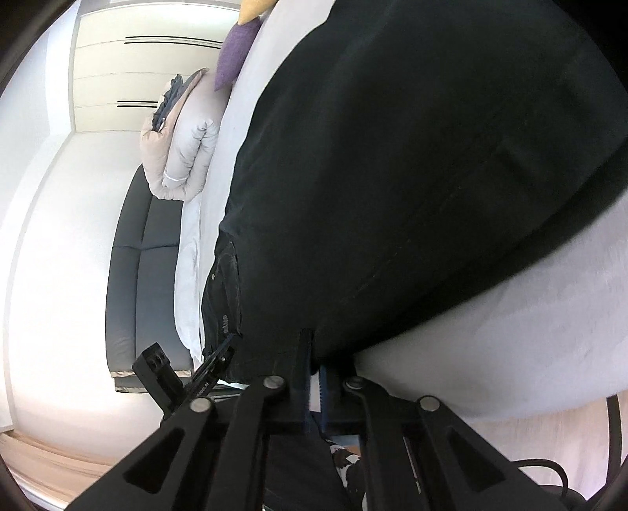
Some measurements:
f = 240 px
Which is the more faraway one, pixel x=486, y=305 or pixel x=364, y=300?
pixel x=364, y=300
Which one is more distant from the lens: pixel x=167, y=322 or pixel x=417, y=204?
pixel x=167, y=322
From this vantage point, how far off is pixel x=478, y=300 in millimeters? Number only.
71
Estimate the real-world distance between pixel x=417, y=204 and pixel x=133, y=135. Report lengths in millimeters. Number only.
3262
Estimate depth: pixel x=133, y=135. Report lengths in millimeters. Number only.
1941
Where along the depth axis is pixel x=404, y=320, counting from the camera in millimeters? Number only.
96
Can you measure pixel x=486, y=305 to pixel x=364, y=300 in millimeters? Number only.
56
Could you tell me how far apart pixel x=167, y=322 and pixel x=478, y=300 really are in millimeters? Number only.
1658
